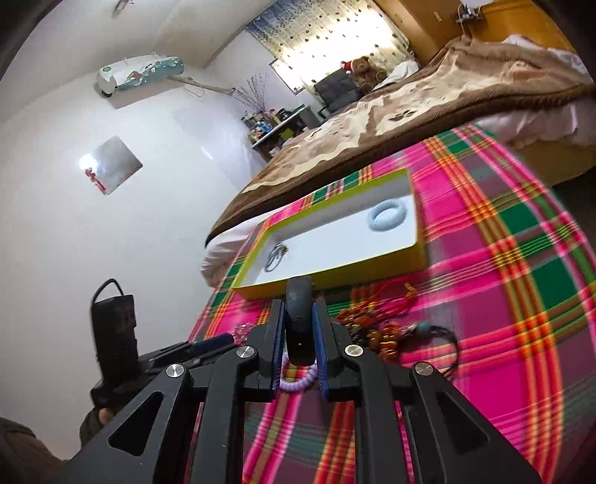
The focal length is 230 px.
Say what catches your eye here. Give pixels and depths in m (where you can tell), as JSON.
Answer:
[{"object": "dark bracelet", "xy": [276, 257]}, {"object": "yellow-green tray", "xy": [335, 277], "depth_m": 0.233}, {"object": "black wristband", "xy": [298, 328], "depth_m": 0.099}, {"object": "black cord bracelet", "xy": [440, 332]}, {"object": "purple spiral ring", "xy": [298, 385]}, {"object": "pale blue ring", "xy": [387, 216]}]

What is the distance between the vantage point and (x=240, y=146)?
2.31 meters

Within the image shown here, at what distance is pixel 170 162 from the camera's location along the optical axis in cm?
157.6

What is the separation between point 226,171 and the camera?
205.9 centimetres

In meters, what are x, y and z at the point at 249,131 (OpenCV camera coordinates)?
(-0.580, -1.464, 2.518)

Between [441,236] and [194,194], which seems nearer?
[441,236]

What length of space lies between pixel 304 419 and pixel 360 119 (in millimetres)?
1262

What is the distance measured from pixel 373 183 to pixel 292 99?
266.9 centimetres

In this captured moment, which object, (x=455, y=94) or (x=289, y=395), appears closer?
(x=289, y=395)

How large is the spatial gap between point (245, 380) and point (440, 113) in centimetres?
60.4

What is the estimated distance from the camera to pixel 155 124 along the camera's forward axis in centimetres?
149.9

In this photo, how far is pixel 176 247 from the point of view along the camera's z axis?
1462 millimetres

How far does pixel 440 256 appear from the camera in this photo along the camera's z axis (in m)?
0.18

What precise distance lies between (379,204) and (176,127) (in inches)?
84.07

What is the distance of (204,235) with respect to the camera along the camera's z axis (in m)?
1.69

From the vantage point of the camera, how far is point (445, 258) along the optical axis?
0.581ft

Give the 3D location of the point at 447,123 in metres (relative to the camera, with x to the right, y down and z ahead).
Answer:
(0.345, -0.287, 0.378)

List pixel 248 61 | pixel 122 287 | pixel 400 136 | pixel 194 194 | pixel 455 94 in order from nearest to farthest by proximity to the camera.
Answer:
pixel 400 136 < pixel 455 94 < pixel 122 287 < pixel 194 194 < pixel 248 61
